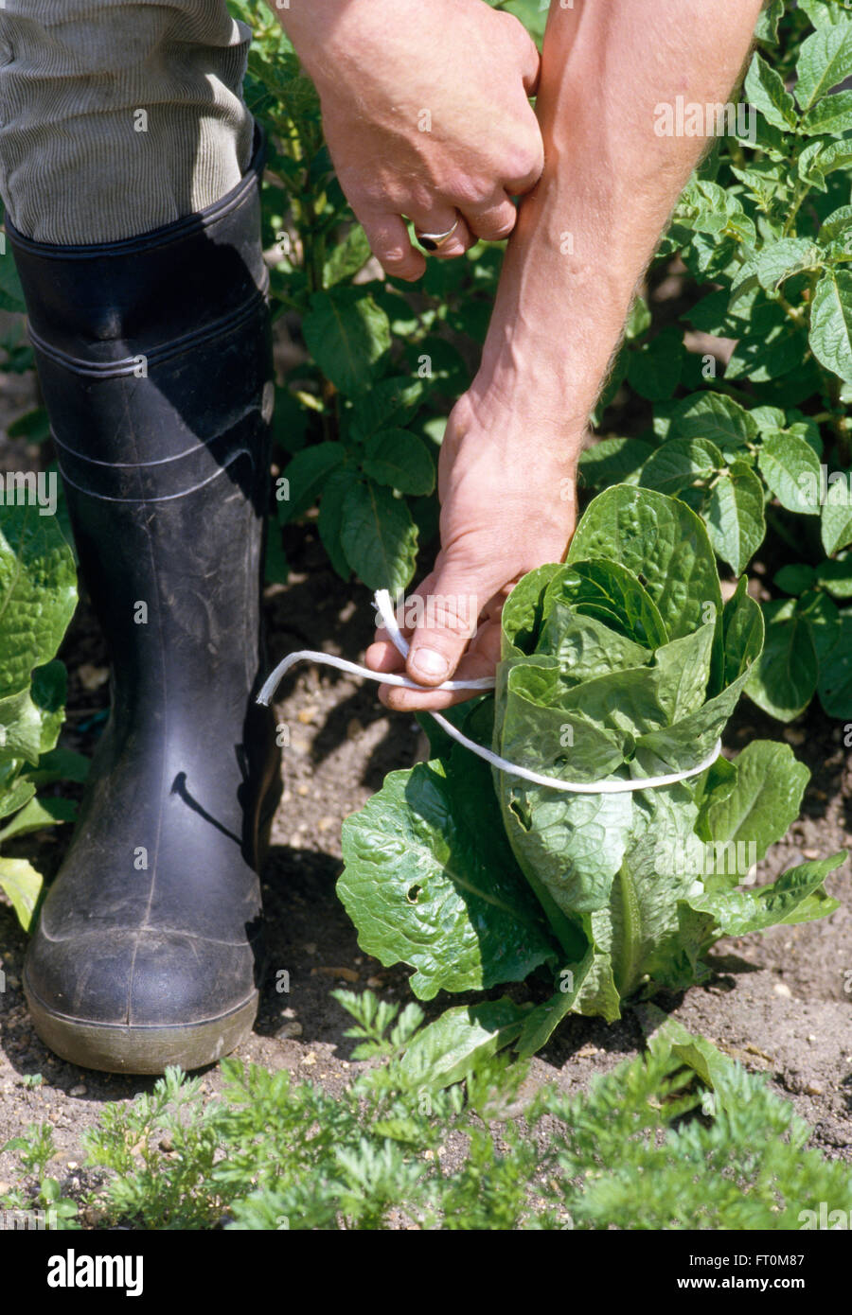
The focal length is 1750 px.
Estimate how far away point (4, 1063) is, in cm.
79.8
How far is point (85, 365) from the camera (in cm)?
77.9
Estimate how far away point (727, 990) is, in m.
0.85
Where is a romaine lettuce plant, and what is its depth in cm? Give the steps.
Position in the image: (595, 852)
Edge pixels: (488, 987), (710, 545)
Span in the image = √((710 − 488)² + (987 − 545)²) = 495 px
True span ≈ 21.7 cm
Depth = focal length × true span ÷ span in the image = 1750 × 21.7 ÷ 495 = 76.7 cm
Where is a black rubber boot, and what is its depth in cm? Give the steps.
Position in the image: (166, 634)
Edge pixels: (160, 1068), (258, 141)
Span in the image = √((258 − 160)² + (1068 − 141)²) = 932 px
True span ≈ 43.3 cm
Depth = focal length × true span ÷ span in the image = 1750 × 43.3 ÷ 932 = 81.3 cm
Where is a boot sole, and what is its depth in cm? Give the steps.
Position in the image: (140, 1039)
Edge pixels: (40, 1037), (242, 1039)
Span in the image = √((242 − 40)² + (1039 − 1037)²) = 202 px
True span ≈ 9.1 cm
Depth = focal length × true span ÷ span in the image = 1750 × 9.1 ÷ 202 = 78.8 cm
